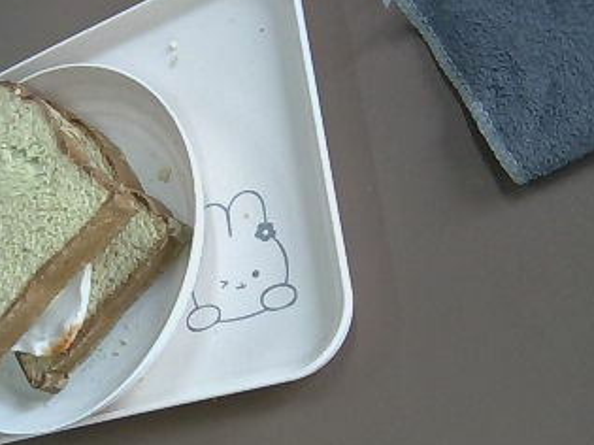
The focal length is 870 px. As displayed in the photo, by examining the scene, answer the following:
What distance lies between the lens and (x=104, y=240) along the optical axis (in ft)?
1.347

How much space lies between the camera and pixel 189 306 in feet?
1.405

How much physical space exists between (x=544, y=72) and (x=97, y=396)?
0.841 ft

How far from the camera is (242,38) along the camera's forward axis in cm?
45.5

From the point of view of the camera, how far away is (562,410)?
344 millimetres

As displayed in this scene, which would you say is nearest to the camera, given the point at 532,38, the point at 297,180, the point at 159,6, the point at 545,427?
the point at 545,427

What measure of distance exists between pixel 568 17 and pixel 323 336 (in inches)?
6.48

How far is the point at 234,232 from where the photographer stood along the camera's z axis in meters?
0.427

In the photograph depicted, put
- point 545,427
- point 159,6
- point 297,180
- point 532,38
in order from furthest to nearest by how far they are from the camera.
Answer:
1. point 159,6
2. point 297,180
3. point 532,38
4. point 545,427

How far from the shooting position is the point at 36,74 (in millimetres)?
482

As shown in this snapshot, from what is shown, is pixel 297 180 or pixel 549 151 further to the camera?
pixel 297 180

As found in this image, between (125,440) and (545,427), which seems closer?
(545,427)

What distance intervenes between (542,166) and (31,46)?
1.045 feet

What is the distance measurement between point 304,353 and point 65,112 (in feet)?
0.641

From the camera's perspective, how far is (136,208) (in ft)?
1.359

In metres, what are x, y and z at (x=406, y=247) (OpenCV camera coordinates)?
(0.047, 0.011, 0.388)

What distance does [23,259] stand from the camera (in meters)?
0.409

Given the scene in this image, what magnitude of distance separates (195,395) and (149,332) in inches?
1.86

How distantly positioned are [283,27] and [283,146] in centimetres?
6.3

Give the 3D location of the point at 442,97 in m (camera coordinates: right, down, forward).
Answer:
(0.063, -0.055, 0.400)

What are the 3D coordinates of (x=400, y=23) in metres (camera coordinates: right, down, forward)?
(0.047, -0.091, 0.418)

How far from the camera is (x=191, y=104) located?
0.461 m
